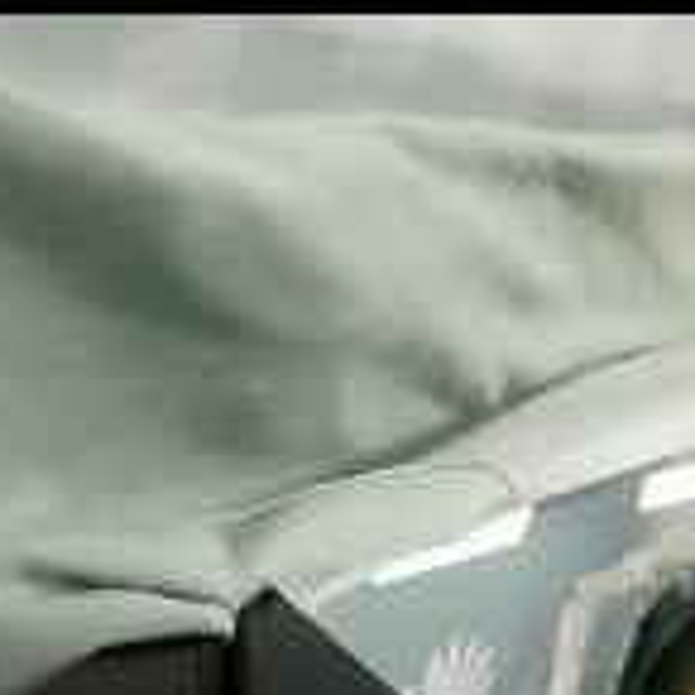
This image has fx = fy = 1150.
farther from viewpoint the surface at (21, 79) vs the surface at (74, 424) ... surface at (74, 424)
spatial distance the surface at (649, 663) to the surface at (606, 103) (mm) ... 462
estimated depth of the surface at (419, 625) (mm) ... 486
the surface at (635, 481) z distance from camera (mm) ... 649
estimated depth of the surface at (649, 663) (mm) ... 781
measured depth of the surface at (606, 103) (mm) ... 450
